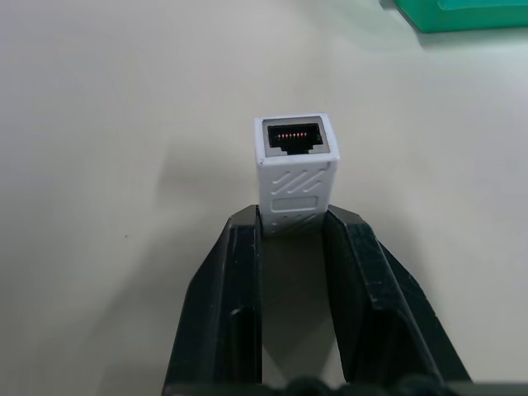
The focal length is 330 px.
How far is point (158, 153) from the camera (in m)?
0.12
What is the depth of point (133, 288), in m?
0.09
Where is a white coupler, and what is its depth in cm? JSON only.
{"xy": [296, 177], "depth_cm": 8.2}
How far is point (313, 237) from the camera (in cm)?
9.9
